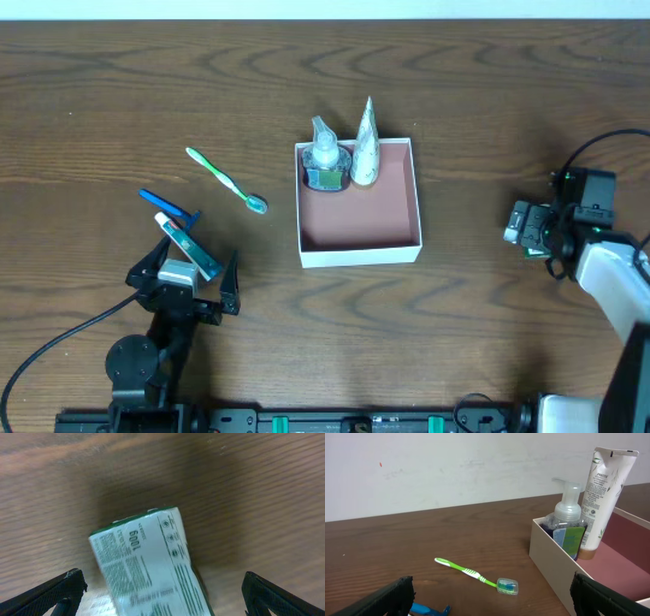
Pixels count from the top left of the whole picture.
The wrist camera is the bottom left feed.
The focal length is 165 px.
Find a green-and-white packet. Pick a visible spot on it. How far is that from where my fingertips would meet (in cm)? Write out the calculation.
Where the fingertips would meet: pixel (160, 584), depth ≈ 9.5 cm
Green-and-white packet: pixel (145, 568), depth ≈ 9.0 cm
Ahead = object depth - fingertip depth = 9.0 - 9.5 = -0.5 cm
Right of the fingertips ≈ -0.9 cm
Down from the fingertips ≈ -1.1 cm
Distance = sqrt(ahead^2 + right^2 + down^2) = sqrt((-0.5)^2 + (-0.9)^2 + (-1.1)^2) = 1.5 cm
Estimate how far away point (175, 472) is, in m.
0.125
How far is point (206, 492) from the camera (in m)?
0.125
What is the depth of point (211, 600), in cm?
12.3
